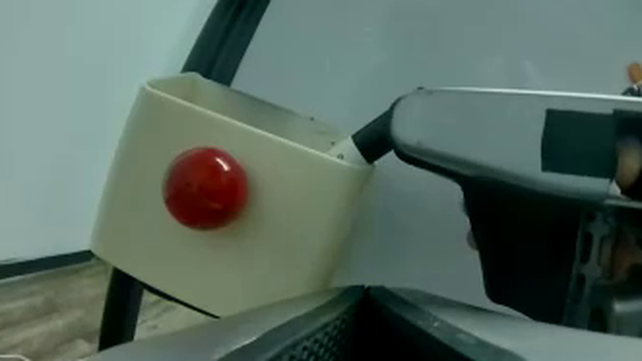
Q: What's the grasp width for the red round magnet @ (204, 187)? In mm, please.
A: 30 millimetres
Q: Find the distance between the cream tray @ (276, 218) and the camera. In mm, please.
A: 111 millimetres
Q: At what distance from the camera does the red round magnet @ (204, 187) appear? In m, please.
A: 0.09 metres
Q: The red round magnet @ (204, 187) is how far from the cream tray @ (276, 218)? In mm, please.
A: 31 millimetres
